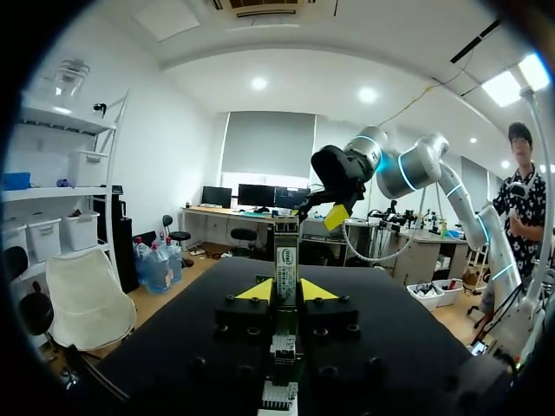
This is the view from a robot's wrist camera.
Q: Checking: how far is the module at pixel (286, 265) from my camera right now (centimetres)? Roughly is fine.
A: Depth: 10 centimetres.
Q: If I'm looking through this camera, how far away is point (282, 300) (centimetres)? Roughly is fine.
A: Estimated at 10 centimetres.
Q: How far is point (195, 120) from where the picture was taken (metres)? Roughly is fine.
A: The camera is 2.55 metres from point (195, 120).
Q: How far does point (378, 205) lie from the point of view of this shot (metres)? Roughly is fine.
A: Roughly 2.85 metres.
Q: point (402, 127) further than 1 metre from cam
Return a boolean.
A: True
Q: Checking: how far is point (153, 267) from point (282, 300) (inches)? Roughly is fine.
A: 73 inches or so.
